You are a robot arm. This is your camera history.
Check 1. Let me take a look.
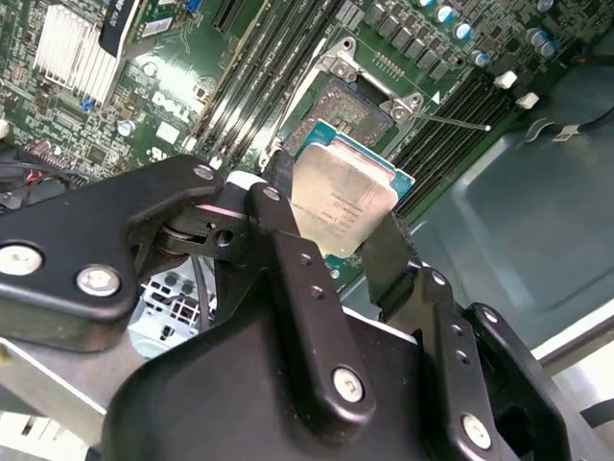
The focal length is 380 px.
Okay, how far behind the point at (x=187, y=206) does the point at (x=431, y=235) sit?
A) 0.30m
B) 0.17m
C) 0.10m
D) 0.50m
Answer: B
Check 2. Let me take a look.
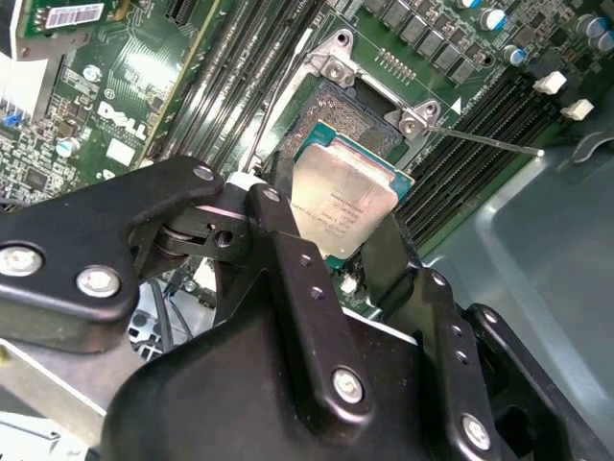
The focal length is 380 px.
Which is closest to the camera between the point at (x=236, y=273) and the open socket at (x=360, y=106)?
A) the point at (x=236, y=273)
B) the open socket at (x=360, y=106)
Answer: A
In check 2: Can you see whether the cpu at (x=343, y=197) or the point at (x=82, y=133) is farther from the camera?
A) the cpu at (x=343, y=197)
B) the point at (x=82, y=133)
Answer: B
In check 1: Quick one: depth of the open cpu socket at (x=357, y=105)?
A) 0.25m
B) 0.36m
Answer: A
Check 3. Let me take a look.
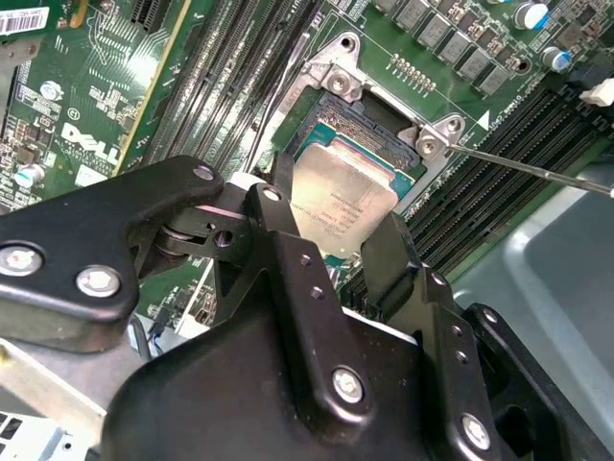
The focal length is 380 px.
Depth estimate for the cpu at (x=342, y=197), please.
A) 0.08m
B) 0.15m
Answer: B
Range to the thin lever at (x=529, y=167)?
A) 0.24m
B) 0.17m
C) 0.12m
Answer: C
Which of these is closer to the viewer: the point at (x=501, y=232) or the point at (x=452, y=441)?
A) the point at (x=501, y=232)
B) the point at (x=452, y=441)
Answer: B
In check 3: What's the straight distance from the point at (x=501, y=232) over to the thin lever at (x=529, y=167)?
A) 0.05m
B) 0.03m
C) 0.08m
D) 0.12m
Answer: C
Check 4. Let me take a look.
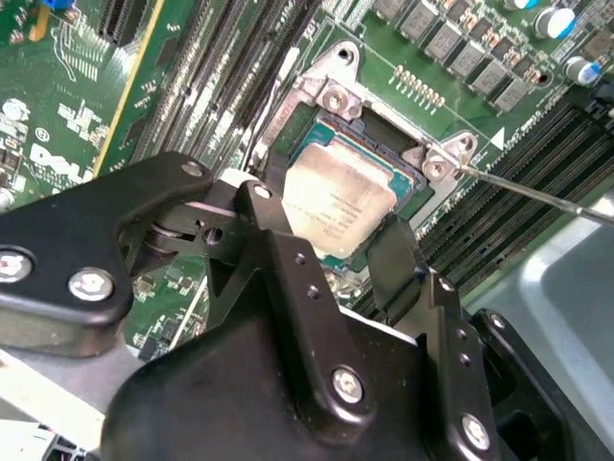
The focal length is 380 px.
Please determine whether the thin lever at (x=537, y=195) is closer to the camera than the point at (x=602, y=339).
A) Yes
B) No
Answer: A
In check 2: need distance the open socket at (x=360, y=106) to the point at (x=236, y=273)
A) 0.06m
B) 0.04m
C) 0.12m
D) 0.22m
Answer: C
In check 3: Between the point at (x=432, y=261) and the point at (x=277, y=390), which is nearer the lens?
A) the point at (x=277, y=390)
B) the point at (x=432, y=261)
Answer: A
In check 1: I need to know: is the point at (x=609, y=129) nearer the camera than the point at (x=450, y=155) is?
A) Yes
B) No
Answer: A
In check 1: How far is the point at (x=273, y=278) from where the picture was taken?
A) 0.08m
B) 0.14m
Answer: A
